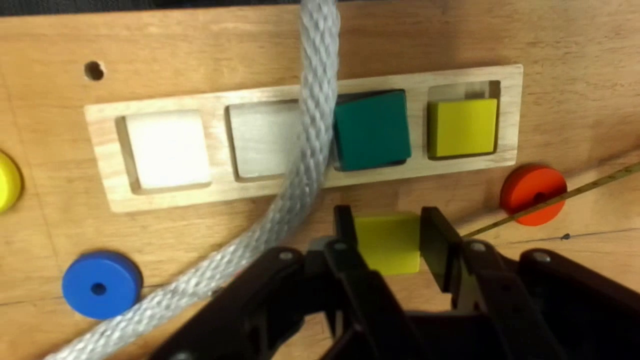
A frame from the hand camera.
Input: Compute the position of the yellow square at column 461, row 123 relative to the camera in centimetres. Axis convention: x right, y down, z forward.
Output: (7.1, -3.0, 18.6)
